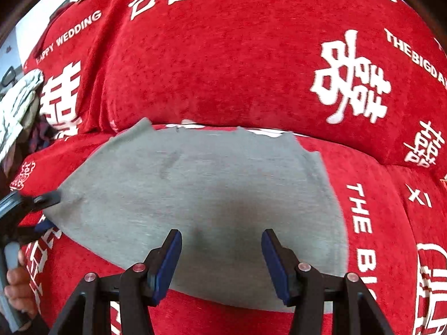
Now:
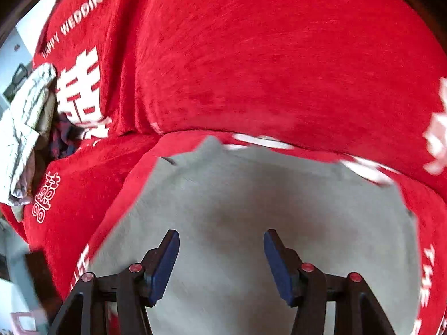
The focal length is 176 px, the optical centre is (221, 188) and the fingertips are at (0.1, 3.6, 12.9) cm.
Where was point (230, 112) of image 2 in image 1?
[159, 103]
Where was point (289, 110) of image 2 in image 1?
[194, 93]
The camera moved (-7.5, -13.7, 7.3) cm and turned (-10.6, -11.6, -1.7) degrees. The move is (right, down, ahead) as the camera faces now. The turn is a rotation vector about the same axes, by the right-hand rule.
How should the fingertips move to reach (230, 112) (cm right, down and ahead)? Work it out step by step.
Same point in image 1: (159, 103)
Lens distortion: too large to triangulate
Depth by eye ~ 24.0 cm
Right of the camera ~ 1.3 cm
Down from the camera ~ -11.2 cm
From the fingertips = (right, down, depth) - fingertips = (1.3, -11.2, 24.0) - (0.1, 3.6, 12.9) = (1.2, -14.8, 11.1) cm
Between the fingers? no
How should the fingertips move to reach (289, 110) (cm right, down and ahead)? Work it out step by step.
Same point in image 1: (194, 93)
Lens distortion: too large to triangulate
Depth by eye ~ 19.8 cm
Right of the camera ~ 8.8 cm
Down from the camera ~ -10.1 cm
From the fingertips = (right, down, depth) - fingertips = (8.8, -10.1, 19.8) - (0.1, 3.6, 12.9) = (8.7, -13.7, 6.9) cm
Between the fingers? no
